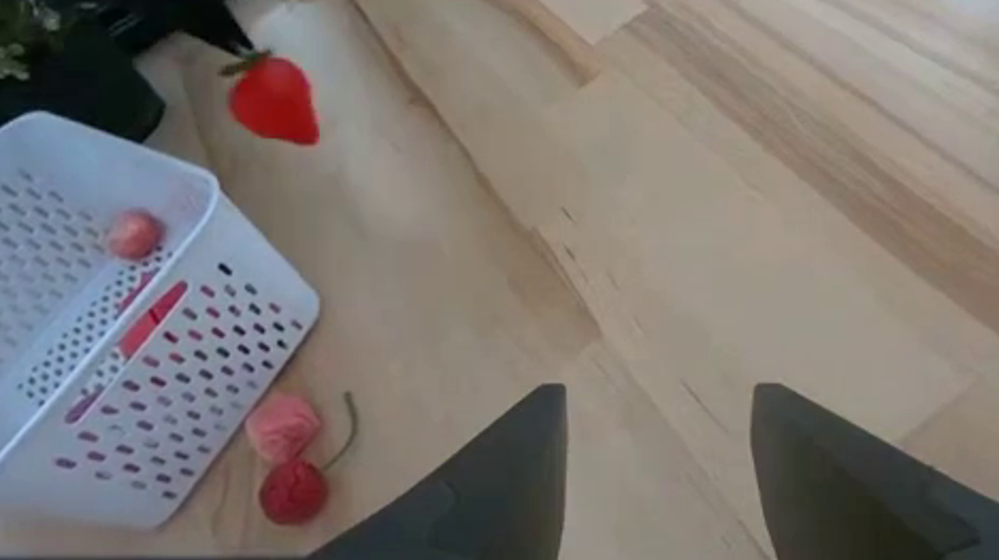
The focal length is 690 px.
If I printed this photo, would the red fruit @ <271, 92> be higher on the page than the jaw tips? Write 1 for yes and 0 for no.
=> 1
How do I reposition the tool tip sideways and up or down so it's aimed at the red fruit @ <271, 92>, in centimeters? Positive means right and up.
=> (-16, 3)
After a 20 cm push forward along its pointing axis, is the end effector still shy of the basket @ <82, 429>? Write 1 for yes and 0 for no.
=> 0
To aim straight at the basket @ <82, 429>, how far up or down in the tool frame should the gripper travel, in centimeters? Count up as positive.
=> -9
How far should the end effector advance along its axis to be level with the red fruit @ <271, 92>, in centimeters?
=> 23
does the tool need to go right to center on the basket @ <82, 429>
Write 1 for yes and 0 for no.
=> 0
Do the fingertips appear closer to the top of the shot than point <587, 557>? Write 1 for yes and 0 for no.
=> 1
